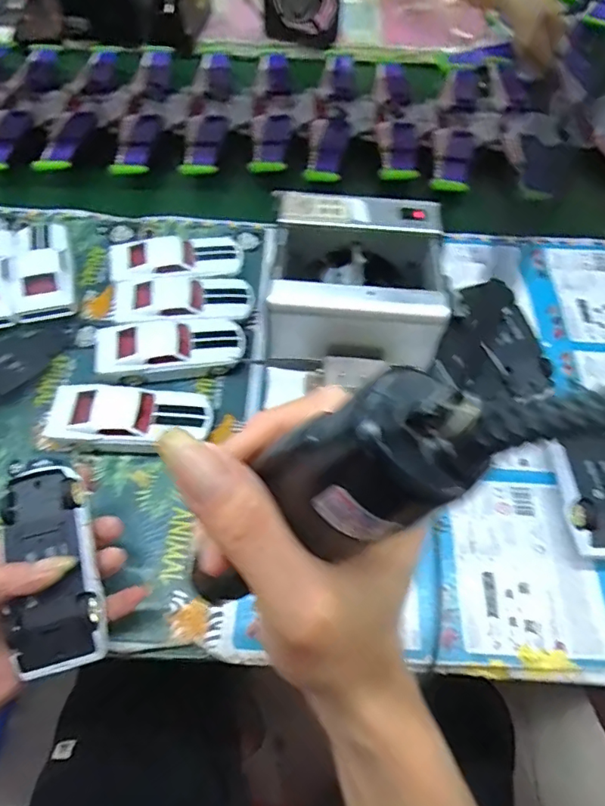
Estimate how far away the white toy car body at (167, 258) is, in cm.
53.5
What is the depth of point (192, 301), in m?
0.49
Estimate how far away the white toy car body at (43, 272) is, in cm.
52.8
